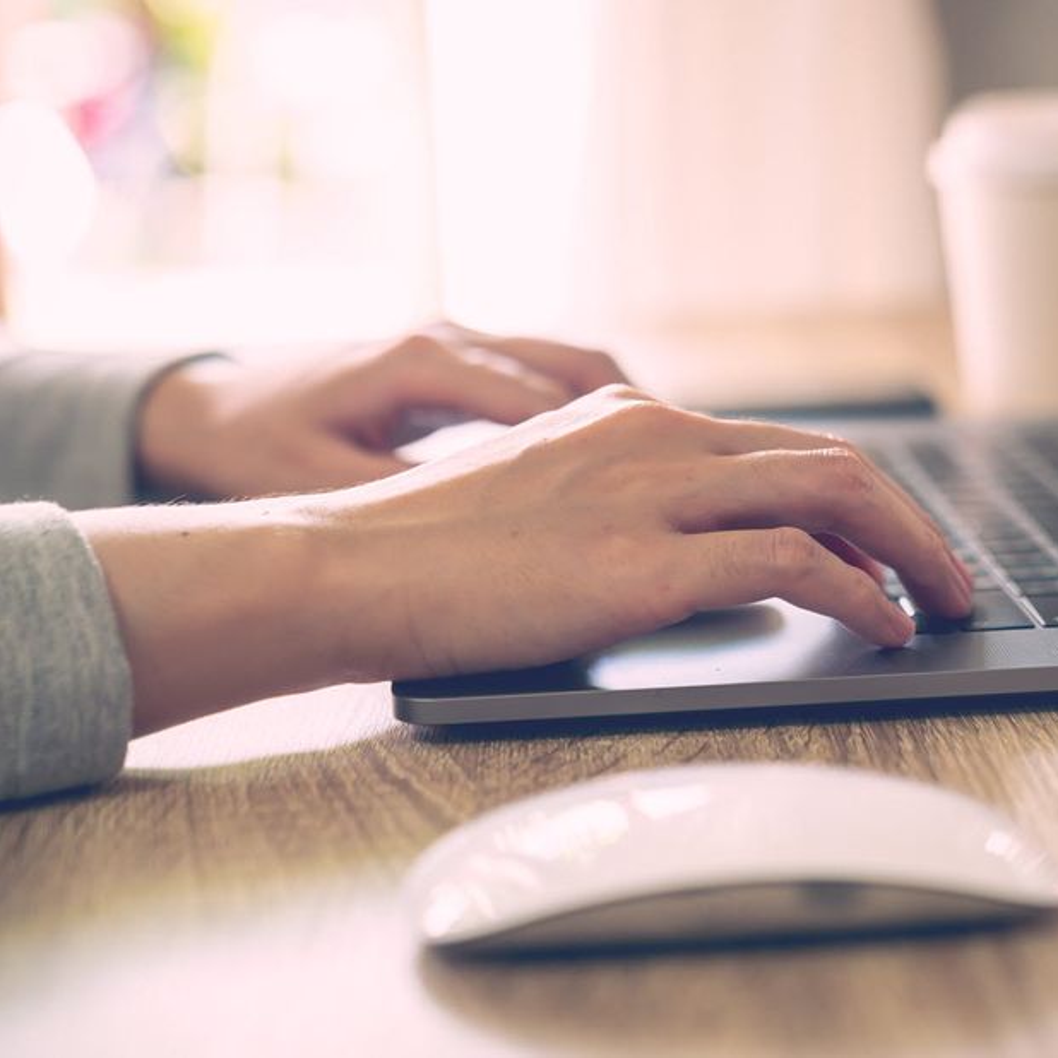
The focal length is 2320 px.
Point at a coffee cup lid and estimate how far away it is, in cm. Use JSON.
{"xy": [1046, 139], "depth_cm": 78.0}
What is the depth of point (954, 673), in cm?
47.1
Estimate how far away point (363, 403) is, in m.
0.610
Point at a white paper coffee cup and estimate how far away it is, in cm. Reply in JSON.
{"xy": [1043, 245], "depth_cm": 79.9}
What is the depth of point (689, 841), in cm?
38.0
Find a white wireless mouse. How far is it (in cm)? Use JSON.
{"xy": [725, 861], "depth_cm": 37.7}
